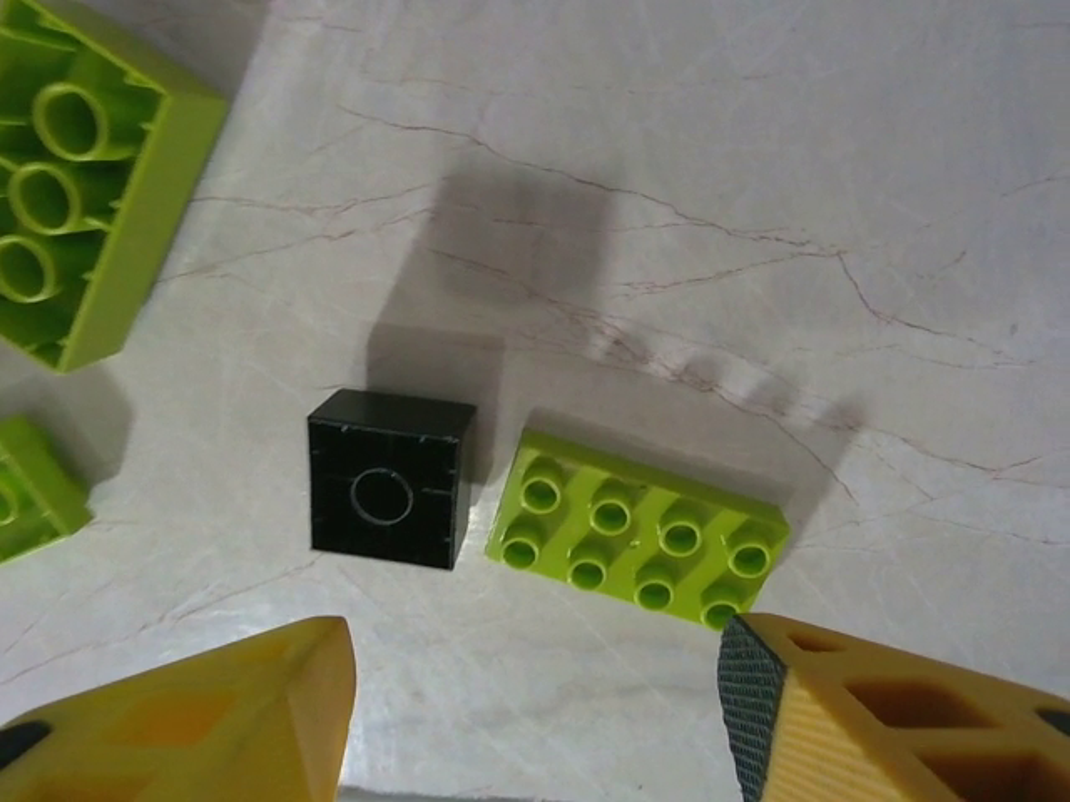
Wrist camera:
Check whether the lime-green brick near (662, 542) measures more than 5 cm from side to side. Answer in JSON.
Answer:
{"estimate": false}
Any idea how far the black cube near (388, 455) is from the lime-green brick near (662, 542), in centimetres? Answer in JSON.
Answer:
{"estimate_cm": 6.2}
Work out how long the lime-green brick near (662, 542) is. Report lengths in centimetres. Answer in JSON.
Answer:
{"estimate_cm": 6.1}
